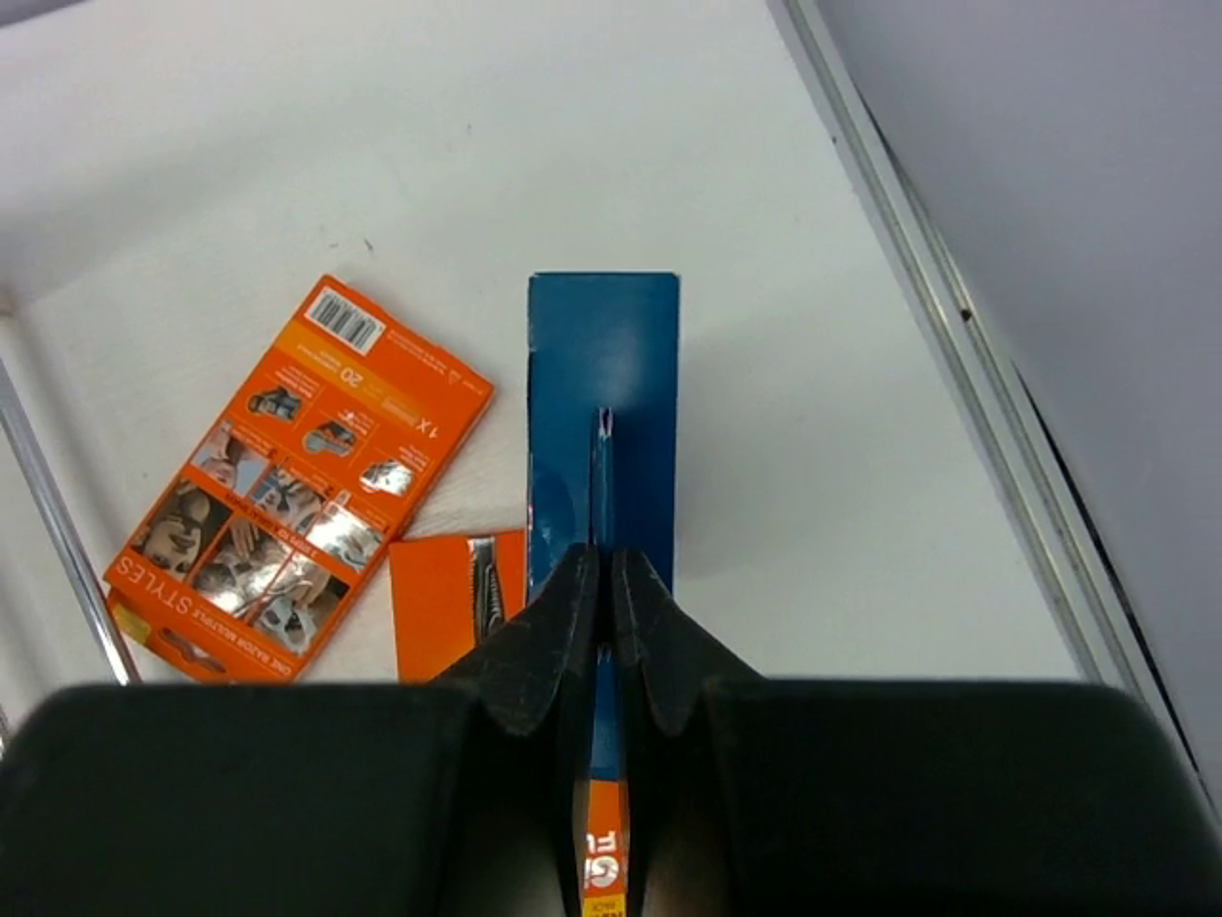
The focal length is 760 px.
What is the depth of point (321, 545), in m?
0.348
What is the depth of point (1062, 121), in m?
0.350
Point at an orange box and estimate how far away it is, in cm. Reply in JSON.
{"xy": [235, 581], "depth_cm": 34.2}
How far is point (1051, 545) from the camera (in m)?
0.420
